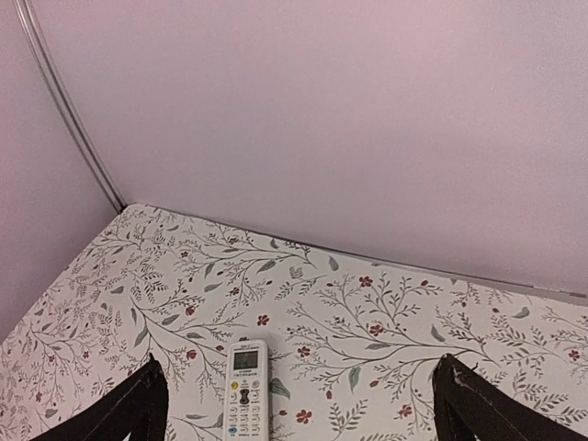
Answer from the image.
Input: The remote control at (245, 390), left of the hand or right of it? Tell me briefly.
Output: Relative to my fingers, the remote control at (245, 390) is on my left.
